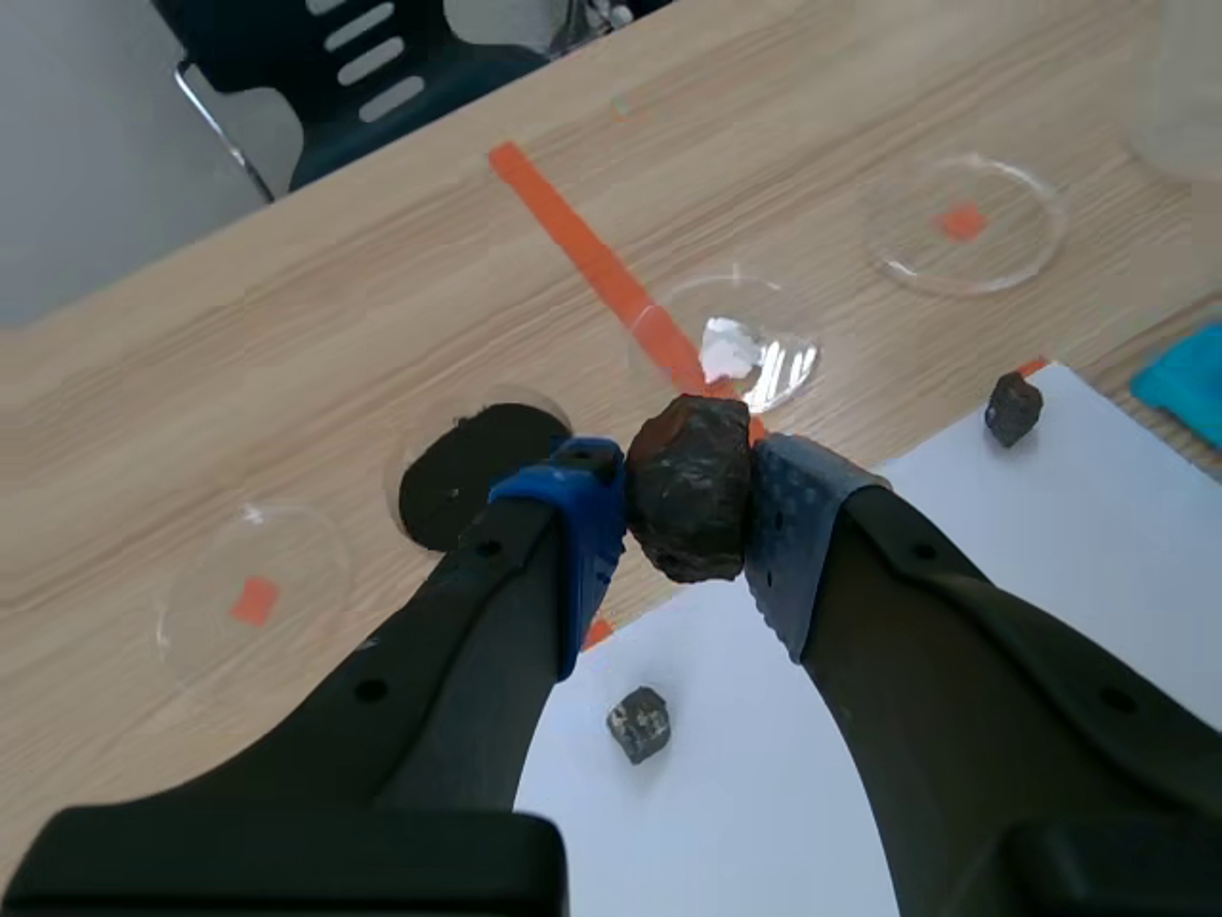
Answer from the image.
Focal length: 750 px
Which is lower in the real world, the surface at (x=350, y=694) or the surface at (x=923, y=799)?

the surface at (x=923, y=799)

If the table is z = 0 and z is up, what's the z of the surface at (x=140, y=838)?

8.6in

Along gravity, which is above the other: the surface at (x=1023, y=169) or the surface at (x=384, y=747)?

the surface at (x=384, y=747)

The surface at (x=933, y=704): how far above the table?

6.8in

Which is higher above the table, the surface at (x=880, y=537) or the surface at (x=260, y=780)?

the surface at (x=260, y=780)

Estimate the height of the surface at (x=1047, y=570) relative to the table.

0.0in

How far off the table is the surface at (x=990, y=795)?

7.0in

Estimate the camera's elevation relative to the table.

10.7in

